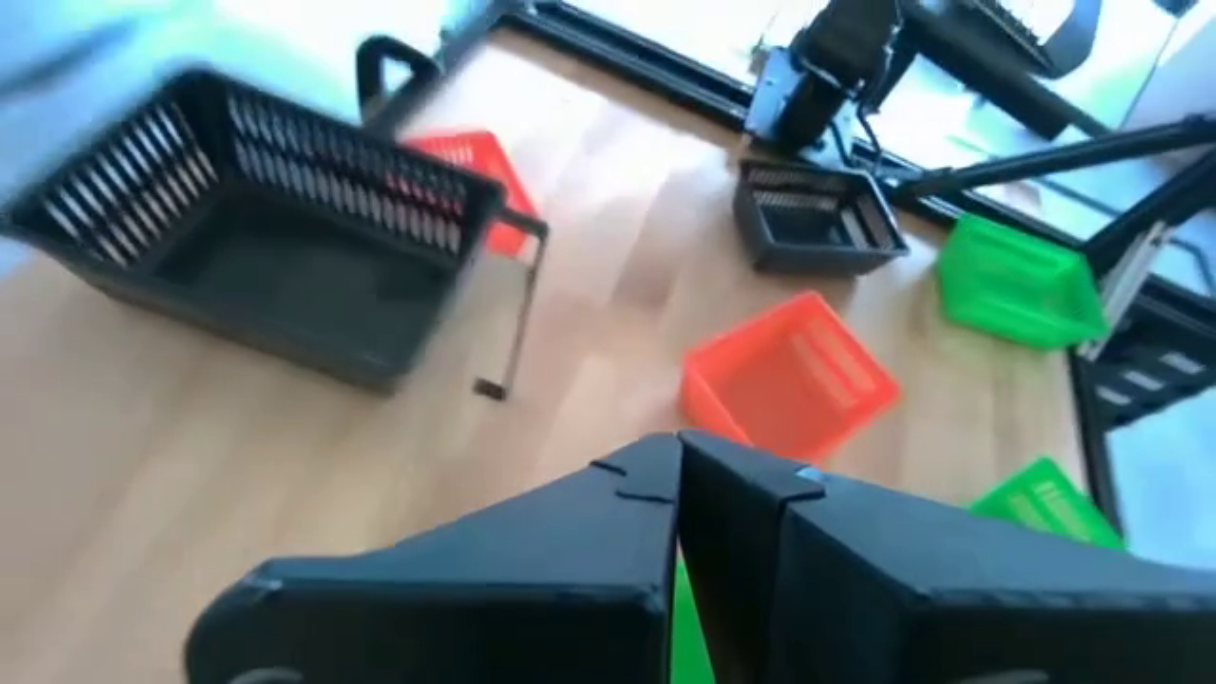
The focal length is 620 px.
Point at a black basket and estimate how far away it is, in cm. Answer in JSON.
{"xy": [812, 211], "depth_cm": 68.9}
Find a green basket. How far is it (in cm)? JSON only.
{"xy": [1036, 274], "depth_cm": 70.0}
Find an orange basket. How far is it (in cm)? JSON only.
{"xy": [787, 386], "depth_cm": 53.4}
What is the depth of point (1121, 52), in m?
1.062
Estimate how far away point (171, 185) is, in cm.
28.6
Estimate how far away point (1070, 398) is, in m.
0.643
